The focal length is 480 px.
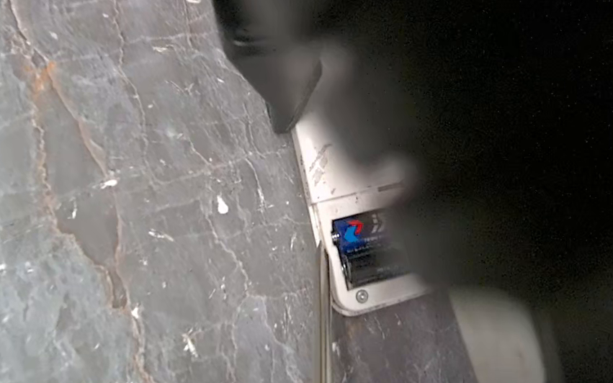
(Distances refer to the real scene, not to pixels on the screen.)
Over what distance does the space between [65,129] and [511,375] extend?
0.443 feet

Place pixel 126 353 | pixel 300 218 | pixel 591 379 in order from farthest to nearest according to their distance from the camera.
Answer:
1. pixel 300 218
2. pixel 126 353
3. pixel 591 379

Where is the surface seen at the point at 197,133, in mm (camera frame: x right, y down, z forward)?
(-36, -19, 163)

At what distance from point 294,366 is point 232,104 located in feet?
0.277

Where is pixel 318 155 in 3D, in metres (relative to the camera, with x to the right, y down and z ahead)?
(0.004, -0.012, 0.165)

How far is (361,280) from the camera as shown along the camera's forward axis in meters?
0.159

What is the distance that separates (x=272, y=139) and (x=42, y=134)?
2.82 inches

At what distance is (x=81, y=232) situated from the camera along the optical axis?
0.145 meters

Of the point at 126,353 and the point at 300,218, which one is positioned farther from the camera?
the point at 300,218

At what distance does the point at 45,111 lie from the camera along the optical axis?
14.8 cm

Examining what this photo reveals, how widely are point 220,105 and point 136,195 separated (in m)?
0.040

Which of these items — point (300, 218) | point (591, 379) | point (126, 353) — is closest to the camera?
point (591, 379)

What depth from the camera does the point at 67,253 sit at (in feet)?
0.469

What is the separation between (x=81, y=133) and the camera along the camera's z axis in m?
0.150

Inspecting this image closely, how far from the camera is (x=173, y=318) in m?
0.150

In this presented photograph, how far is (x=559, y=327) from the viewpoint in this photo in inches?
2.36

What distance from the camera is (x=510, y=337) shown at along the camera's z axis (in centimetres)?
7.1

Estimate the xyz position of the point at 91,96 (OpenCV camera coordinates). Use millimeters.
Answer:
(-68, -29, 154)

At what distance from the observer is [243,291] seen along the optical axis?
6.26 inches

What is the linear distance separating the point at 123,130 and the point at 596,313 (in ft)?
0.456

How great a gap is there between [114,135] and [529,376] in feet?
0.429
